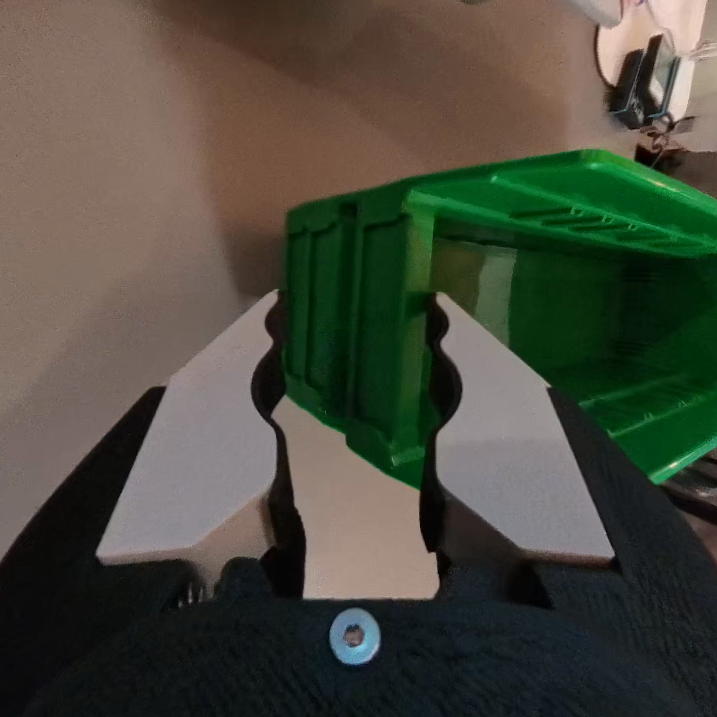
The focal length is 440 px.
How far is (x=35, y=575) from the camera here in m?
0.062

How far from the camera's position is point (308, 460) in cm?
28.6

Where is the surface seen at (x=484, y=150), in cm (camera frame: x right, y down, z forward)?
(9.3, -15.6, 31.4)

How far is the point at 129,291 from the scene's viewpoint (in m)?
0.213

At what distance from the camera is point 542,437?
82 mm

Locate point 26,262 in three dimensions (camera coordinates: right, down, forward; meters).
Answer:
(-0.147, -0.043, 0.190)

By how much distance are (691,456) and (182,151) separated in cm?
28.4

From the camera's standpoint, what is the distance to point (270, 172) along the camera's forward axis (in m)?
0.237

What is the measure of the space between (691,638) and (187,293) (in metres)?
0.227

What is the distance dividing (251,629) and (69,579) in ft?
0.093

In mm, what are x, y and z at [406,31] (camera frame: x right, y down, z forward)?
(30, -208, 262)

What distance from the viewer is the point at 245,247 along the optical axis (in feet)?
0.781

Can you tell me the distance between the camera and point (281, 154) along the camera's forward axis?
0.238 m

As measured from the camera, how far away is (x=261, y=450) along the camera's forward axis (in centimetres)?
8.0

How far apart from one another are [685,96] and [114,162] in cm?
54.3

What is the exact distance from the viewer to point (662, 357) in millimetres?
336

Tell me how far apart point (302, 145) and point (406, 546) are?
0.295 metres
